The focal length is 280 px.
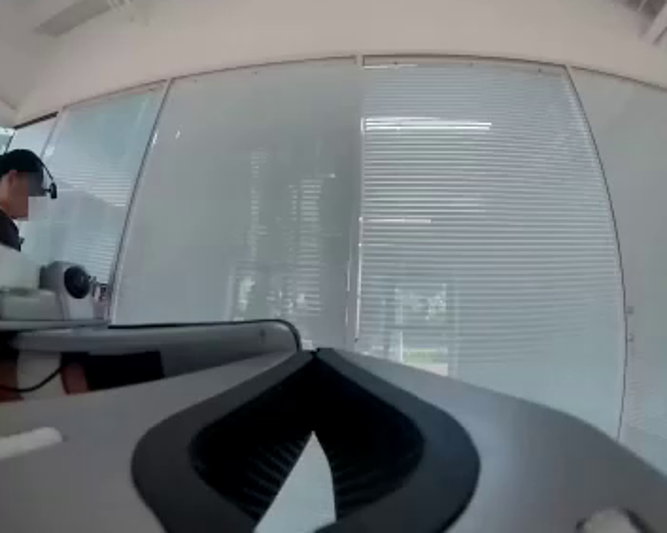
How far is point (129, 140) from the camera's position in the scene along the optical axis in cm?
123.5

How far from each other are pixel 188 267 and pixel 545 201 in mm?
1475

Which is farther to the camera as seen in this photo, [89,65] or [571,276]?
[89,65]

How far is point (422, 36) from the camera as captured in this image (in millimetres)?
1121

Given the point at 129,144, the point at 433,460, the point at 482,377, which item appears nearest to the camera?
the point at 433,460

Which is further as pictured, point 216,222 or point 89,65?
point 89,65

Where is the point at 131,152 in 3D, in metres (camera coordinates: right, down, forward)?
(-1.075, -0.570, 1.223)

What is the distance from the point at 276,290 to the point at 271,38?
1323 mm

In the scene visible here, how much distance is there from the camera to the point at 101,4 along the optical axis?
1410 mm

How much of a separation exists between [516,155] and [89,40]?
3.21 m

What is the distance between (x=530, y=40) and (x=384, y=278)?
4.854 ft

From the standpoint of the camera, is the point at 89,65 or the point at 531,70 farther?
the point at 89,65

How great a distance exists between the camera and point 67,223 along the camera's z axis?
48.17 inches

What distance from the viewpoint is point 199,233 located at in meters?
1.12

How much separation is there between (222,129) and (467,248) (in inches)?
46.32

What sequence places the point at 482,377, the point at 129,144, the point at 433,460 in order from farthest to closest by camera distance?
the point at 129,144 > the point at 482,377 > the point at 433,460

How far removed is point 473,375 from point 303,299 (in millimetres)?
654

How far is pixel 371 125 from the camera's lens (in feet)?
3.59

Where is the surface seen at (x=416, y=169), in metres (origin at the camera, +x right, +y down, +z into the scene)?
(0.331, -0.372, 1.056)

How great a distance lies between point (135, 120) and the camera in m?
1.25

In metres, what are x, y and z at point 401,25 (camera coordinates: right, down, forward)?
(0.379, -1.223, 1.142)

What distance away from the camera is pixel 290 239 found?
1078 millimetres

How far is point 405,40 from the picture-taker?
44.41 inches
